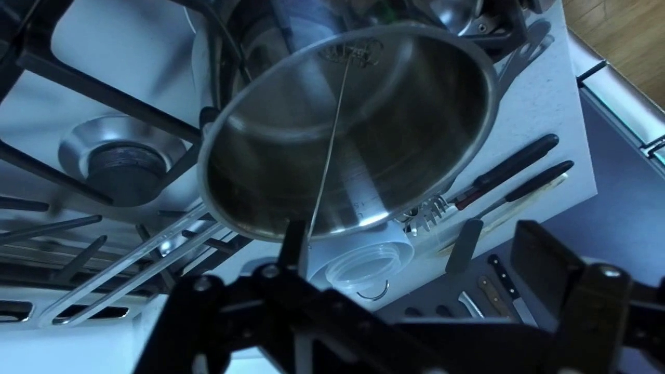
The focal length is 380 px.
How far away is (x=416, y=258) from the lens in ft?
2.604

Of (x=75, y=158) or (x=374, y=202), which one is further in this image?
(x=75, y=158)

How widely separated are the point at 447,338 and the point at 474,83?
0.165 m

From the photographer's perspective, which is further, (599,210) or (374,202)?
(599,210)

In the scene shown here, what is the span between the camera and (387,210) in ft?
0.933

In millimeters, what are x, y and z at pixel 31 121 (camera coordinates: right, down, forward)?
(-262, -58, 329)

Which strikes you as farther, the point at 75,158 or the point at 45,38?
the point at 75,158

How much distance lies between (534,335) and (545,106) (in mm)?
477

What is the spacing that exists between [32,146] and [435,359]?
412 mm

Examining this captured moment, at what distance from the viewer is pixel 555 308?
0.130 meters

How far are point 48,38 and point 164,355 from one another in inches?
9.13

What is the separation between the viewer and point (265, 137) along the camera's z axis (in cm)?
30.5

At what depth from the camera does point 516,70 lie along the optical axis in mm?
403

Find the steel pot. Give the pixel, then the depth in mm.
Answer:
[431, 103], 271 mm

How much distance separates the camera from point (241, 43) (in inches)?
7.55

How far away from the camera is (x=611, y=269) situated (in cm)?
11.5

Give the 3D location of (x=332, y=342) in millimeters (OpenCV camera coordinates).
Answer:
(-1, 34, 84)

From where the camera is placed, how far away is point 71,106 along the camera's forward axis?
33.1cm

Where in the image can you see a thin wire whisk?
(332, 137)
